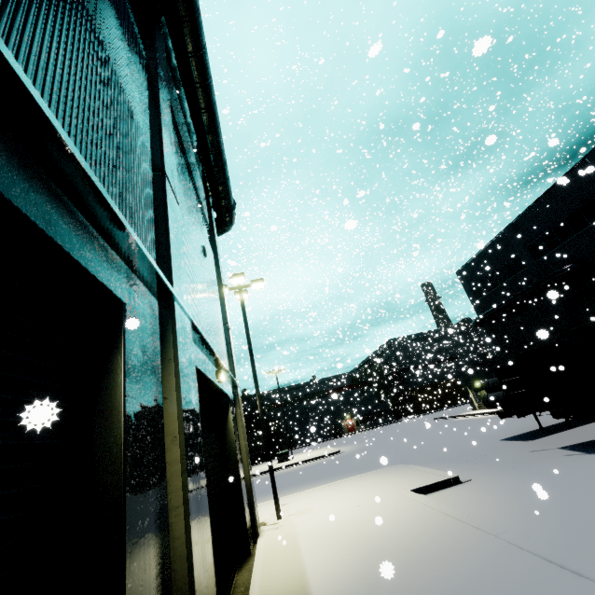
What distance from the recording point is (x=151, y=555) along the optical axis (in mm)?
2673

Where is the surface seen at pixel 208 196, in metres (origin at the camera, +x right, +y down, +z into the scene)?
(-4.57, -5.18, 15.23)

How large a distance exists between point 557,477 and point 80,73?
14071mm

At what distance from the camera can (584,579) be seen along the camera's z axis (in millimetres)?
4199

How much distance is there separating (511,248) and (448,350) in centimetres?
4316

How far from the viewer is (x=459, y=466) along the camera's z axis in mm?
13154

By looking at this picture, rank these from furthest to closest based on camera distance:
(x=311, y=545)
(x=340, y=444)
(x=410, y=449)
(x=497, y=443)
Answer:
(x=340, y=444)
(x=410, y=449)
(x=497, y=443)
(x=311, y=545)

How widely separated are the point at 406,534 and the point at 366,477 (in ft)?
26.6

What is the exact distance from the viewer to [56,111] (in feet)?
7.99

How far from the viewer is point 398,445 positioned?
24.9 metres

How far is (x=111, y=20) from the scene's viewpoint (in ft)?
14.5

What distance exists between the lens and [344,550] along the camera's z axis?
7059 millimetres

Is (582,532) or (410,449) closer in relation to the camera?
(582,532)

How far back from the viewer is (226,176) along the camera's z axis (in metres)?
13.2

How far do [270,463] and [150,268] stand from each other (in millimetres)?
9962

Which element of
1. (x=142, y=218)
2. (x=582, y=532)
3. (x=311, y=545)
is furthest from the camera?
(x=311, y=545)

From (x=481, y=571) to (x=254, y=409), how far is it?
47.5 m

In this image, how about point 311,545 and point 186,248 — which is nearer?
point 186,248

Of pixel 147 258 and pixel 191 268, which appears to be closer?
pixel 147 258

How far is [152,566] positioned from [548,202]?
102 feet

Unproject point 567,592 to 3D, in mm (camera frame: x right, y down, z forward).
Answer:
(3649, 3993, 4046)

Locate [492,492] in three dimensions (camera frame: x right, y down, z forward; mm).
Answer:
(5947, 5954, 9112)

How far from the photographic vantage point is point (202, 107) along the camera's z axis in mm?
10149
